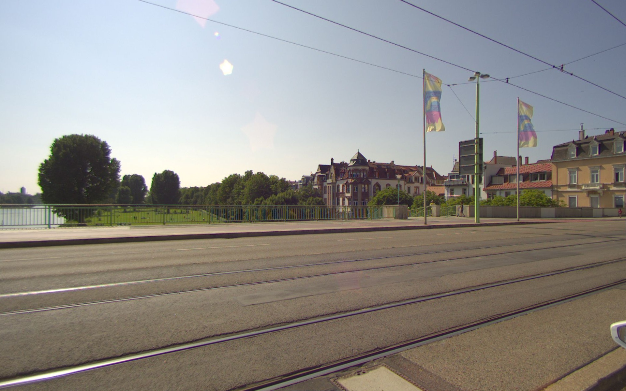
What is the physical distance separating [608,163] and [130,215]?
58.3m

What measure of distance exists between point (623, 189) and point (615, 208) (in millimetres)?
7586

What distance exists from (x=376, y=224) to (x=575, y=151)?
157ft

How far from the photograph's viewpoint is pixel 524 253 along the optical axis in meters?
8.57

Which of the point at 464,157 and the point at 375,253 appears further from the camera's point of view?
the point at 464,157

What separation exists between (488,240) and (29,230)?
17298 millimetres

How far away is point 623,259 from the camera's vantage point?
8023 mm

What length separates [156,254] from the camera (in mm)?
8467

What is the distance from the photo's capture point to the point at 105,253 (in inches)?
340

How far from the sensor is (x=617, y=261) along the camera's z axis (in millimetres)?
7773

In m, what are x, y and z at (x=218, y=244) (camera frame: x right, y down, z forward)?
(-3.18, 1.47, 10.55)

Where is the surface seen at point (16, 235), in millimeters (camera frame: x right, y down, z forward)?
(-10482, 1255, 11241)

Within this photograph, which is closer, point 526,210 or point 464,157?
point 464,157

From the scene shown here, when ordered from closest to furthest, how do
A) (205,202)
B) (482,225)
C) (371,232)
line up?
(371,232)
(205,202)
(482,225)

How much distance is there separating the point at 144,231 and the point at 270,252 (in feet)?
21.6

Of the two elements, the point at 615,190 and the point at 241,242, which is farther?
the point at 615,190

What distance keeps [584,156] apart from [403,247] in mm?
53916

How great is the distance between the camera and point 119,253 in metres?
8.51

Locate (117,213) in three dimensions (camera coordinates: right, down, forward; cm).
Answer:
(-1007, 78, 1634)

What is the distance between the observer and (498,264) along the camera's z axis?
7.12 m

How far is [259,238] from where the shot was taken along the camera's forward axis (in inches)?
486

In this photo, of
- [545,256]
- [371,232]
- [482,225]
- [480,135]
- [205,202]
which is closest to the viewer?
[545,256]

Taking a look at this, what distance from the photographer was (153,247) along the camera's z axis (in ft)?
32.5
